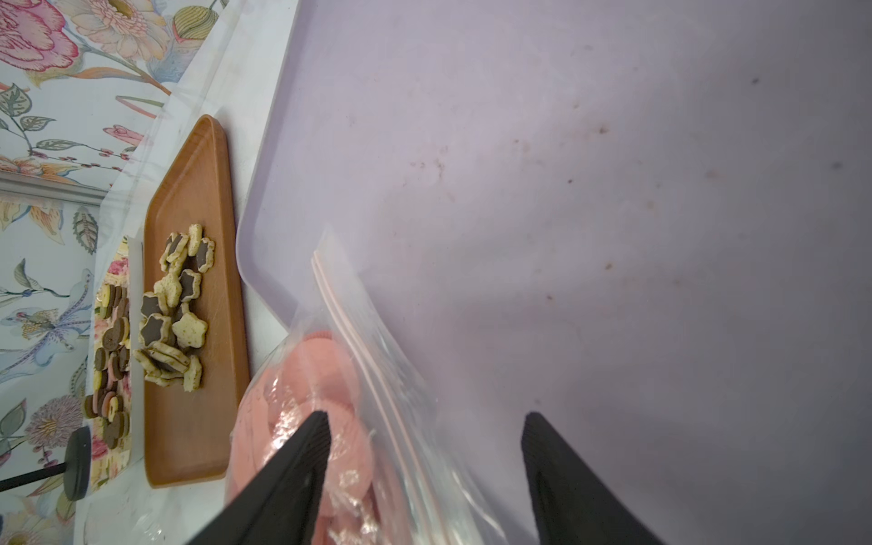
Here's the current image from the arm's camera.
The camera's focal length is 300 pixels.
From the wrist cam's point of view, where is the tray at 566,189 relative to the gripper's aim, horizontally and vertically, in cm? Answer: right 4.9 / up 6.1
how far ahead of the gripper tips is the tray at 566,189 along its axis
(Unit: cm) Digits only. Answer: 4.6
